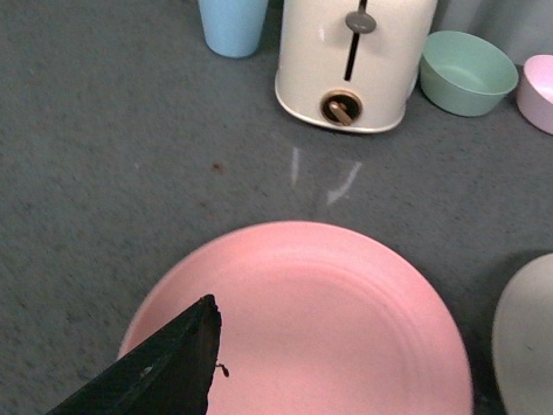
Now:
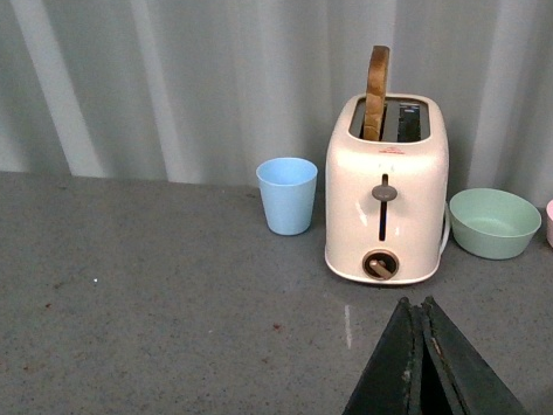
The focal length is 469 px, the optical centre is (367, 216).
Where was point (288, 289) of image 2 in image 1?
[229, 123]
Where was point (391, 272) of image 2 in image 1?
[351, 118]
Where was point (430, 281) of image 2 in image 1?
[392, 132]
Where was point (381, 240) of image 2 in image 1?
[346, 79]
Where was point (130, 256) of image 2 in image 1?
[25, 59]
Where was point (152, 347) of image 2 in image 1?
[64, 178]
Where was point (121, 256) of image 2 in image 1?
[11, 57]
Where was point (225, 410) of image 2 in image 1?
[157, 256]
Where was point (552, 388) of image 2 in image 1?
[501, 257]
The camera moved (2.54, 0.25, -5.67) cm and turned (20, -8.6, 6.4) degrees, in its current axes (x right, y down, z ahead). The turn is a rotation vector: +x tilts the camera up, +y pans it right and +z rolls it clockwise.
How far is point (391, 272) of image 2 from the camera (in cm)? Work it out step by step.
Match in image 1: (351, 118)
Lens distortion: small
Without the rotation = (351, 118) rotated by (-20, 8.6, -6.4) degrees = (420, 282)
Parallax in x = 420 - 391 = 29 px
Pixels from centre = 420 - 367 = 53 px
Depth = (focal length * move right - pixels from centre * move ahead) / parallax = (469 * 2.54 - 53 * (-5.67)) / 29 = (1191.26 - (-300.51)) / 29 = 1491.77 / 29 = 51.4 cm
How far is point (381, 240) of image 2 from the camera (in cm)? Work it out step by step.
Match in image 1: (346, 79)
Lens distortion: small
Without the rotation = (346, 79) rotated by (-20, 8.6, -6.4) degrees = (411, 245)
Parallax in x = 411 - 381 = 30 px
Pixels from centre = 411 - 367 = 44 px
Depth = (focal length * move right - pixels from centre * move ahead) / parallax = (469 * 2.54 - 44 * (-5.67)) / 30 = (1191.26 - (-249.48)) / 30 = 1440.74 / 30 = 48.0 cm
